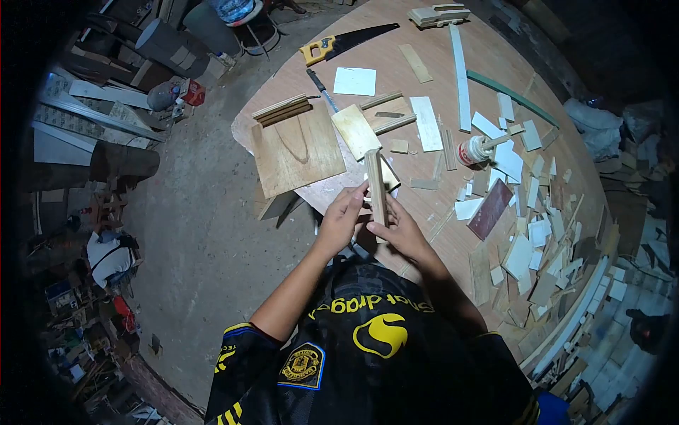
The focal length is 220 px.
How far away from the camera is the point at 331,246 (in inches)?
14.38

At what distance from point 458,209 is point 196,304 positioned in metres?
2.207

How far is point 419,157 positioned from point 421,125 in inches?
4.32

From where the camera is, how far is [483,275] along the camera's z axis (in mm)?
671

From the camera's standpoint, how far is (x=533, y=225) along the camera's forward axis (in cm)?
65.2

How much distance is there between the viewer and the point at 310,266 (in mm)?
366

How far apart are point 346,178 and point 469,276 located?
1.805ft

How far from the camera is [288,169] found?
2.163 feet

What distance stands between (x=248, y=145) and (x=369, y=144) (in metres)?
0.406

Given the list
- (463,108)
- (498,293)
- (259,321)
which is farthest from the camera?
(498,293)

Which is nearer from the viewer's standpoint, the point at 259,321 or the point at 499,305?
the point at 259,321

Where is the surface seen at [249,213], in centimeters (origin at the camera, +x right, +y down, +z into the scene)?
(-75.0, -4.4, 148.1)

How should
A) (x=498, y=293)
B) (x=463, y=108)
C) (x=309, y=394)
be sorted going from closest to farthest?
(x=309, y=394) → (x=463, y=108) → (x=498, y=293)

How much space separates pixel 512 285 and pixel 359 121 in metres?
0.853

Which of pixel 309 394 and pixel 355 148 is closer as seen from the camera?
pixel 309 394

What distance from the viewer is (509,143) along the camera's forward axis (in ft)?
2.051

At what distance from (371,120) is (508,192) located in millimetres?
555

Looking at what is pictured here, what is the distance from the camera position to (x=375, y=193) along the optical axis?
1.226 ft

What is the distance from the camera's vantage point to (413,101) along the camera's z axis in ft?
2.056

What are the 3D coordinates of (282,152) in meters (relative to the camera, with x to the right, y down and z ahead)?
(-0.223, -0.218, 0.658)

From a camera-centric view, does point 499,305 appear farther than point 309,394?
Yes

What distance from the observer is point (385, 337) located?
272 millimetres

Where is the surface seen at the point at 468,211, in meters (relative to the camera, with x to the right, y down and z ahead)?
(0.405, -0.030, 0.673)
